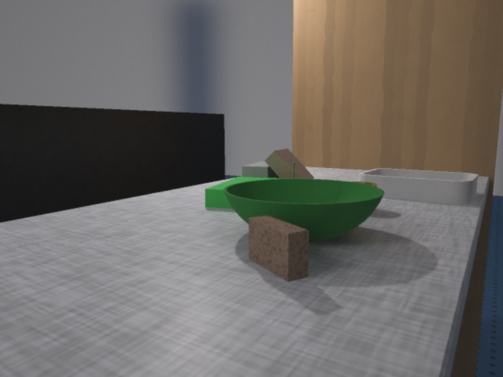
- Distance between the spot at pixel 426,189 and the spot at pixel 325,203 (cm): 33.9 cm
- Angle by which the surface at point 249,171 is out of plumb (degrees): 0 degrees
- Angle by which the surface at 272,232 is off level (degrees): 89 degrees
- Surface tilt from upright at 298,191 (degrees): 31 degrees
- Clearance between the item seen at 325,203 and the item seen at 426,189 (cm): 18.6 cm
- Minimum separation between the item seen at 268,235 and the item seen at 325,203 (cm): 0.9 cm
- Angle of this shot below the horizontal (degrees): 9 degrees
